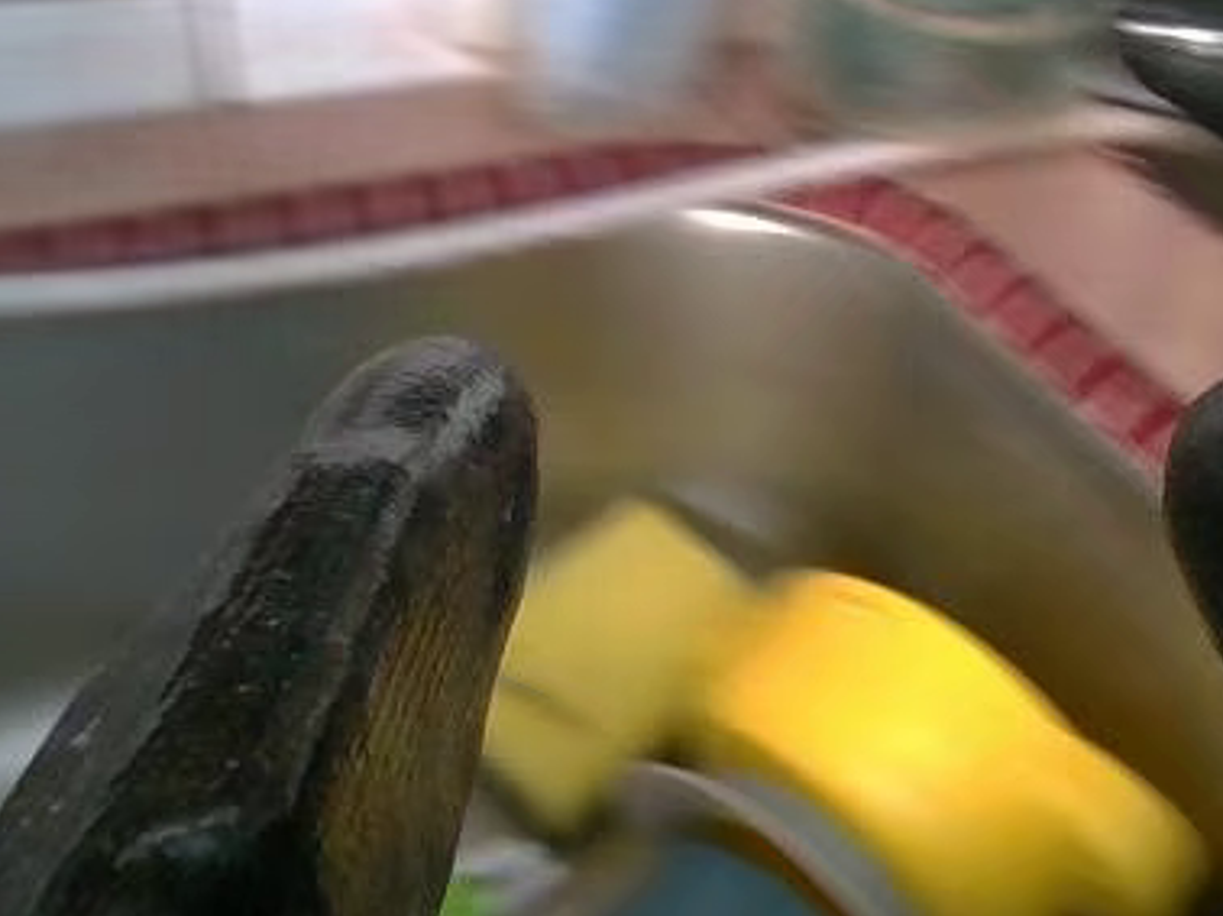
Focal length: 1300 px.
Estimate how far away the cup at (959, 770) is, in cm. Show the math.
Real size ≈ 5.2 cm
Endpoints: (876, 866), (1033, 685)
Size in pixels = √((1033 − 876)² + (866 − 685)²) = 240 px
Distance from the camera = focal length × real size / size in pixels = 1300 × 5.2 / 240 = 28.2 cm
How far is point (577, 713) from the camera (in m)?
0.364
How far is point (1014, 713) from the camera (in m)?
0.287
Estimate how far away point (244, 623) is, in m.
0.065
